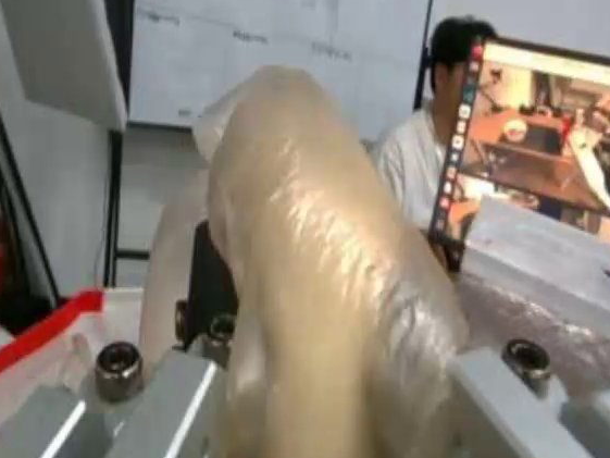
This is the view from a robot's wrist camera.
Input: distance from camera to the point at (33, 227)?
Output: Roughly 2.58 m.
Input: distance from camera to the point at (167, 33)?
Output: Roughly 2.56 m.
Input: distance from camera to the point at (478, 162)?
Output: Roughly 1.23 m.
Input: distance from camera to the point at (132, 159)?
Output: Roughly 2.72 m.
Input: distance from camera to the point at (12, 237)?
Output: Roughly 2.46 m.
